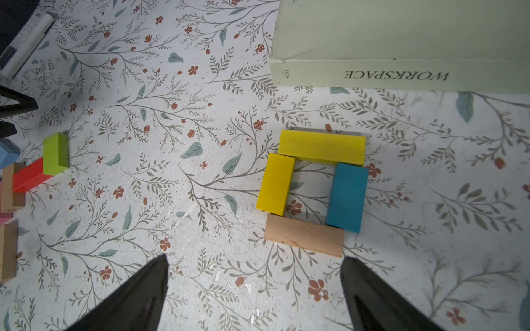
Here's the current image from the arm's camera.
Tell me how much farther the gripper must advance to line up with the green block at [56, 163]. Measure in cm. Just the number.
18.9

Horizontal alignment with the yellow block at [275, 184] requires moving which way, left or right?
right

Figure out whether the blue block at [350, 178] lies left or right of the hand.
right

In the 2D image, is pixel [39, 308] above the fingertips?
no

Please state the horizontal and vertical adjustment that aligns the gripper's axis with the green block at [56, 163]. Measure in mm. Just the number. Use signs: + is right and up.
(-311, -41)

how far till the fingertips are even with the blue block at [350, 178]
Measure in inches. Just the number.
3.9

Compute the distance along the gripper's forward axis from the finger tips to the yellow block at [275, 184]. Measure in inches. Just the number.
4.3

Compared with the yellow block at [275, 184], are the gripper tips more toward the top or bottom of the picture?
bottom

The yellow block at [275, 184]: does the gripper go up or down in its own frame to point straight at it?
down

